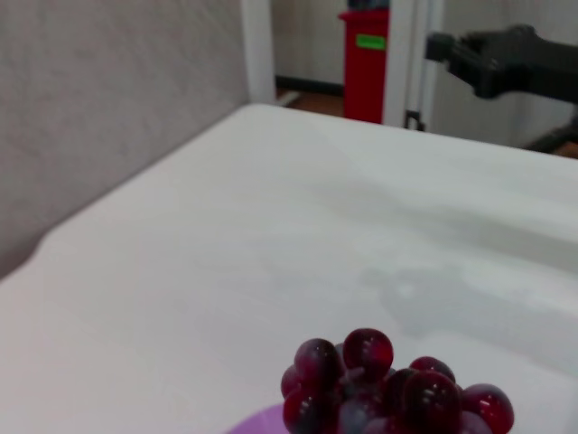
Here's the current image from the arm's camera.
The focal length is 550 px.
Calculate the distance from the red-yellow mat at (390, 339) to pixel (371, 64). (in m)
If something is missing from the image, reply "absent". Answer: absent
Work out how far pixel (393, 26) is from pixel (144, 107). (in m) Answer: ~0.664 m.
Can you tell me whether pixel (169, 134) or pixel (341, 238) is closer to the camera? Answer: Pixel (341, 238).
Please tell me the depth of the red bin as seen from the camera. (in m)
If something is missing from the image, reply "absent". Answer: ~1.449 m.
